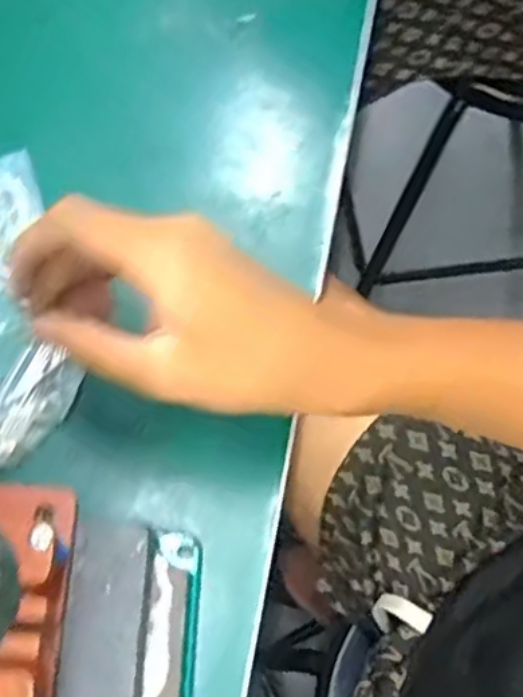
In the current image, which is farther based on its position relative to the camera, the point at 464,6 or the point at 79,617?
the point at 464,6

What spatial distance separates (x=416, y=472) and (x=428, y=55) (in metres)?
0.46

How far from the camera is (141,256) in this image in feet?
1.04

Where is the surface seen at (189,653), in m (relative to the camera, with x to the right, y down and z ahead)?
(-0.032, 0.136, 0.353)

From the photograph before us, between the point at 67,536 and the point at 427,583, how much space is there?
317mm

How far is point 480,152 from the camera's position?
148.3cm

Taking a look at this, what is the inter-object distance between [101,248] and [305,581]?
67.8cm

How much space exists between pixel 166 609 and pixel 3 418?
0.404 feet

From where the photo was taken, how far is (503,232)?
1.56 meters

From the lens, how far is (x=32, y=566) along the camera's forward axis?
269 mm

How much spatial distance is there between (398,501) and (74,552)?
0.966 ft

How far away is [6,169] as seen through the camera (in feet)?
1.39

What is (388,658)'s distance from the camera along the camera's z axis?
1.734 feet

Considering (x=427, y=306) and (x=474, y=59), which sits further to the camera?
(x=427, y=306)

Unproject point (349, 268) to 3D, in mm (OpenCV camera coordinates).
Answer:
(114, -101, 1103)

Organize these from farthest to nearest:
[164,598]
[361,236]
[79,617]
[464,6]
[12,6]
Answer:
1. [361,236]
2. [464,6]
3. [12,6]
4. [164,598]
5. [79,617]

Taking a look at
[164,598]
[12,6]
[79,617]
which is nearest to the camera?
[79,617]

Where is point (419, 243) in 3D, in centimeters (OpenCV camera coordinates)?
(29.2, -19.0, 158.5)

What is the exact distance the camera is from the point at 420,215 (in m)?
1.55

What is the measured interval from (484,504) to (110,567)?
0.31 meters

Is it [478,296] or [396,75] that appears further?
[478,296]

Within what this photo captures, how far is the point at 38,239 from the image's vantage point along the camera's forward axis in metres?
0.31

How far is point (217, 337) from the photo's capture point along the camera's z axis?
0.33m
